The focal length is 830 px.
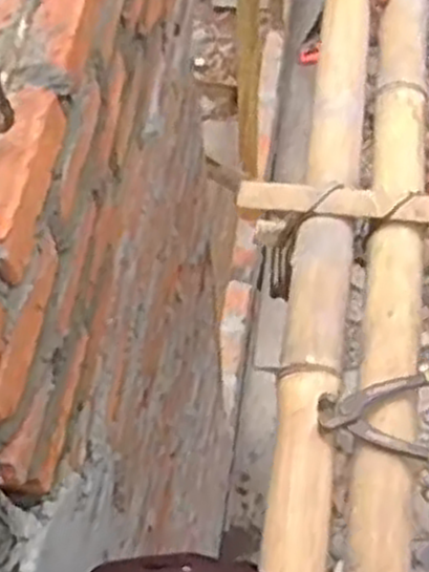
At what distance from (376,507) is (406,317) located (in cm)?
19.4

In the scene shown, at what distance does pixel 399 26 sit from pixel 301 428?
573mm

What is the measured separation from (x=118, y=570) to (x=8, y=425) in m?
0.166

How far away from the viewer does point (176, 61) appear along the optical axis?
47.34 inches

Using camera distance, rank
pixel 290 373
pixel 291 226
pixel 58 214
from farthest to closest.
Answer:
1. pixel 291 226
2. pixel 290 373
3. pixel 58 214

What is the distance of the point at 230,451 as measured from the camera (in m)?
2.811

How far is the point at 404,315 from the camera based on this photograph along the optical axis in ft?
2.645

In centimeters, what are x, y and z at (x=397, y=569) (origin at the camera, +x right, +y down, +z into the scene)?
(15.3, 23.7, 67.9)

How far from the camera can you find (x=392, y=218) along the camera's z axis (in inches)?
34.09

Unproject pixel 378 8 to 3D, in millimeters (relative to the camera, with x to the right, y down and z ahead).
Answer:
(209, -352, 1084)

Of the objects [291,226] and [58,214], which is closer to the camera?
[58,214]

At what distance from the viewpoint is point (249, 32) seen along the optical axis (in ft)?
9.219

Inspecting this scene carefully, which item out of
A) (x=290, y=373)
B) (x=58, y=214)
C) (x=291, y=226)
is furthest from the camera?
(x=291, y=226)

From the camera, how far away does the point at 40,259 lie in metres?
0.651

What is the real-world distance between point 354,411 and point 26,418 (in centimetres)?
29.0

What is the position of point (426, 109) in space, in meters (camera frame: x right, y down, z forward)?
(0.242, -0.200, 0.958)

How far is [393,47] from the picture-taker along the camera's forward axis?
1053mm

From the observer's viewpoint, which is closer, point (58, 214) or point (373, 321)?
point (58, 214)

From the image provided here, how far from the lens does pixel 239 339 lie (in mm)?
2901

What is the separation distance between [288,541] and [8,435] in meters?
0.253

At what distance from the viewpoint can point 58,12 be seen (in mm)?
721

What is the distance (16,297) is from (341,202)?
0.396m
